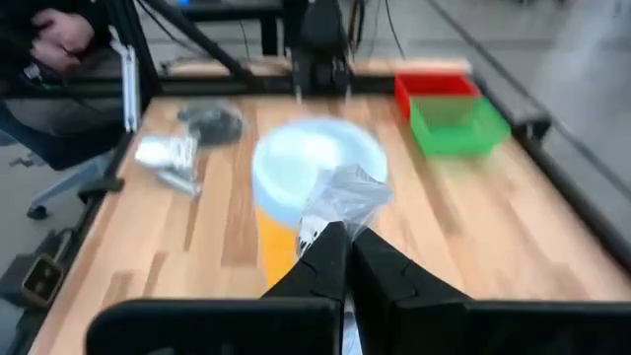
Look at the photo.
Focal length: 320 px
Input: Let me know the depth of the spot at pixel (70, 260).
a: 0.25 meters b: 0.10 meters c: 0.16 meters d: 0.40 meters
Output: d
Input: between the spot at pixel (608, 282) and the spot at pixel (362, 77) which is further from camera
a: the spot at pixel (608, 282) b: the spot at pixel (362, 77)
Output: b
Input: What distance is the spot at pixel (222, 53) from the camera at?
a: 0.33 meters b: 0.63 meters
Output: b
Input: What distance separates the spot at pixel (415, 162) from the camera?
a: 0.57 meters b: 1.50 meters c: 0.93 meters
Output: a
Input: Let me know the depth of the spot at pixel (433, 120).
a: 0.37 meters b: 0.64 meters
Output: b
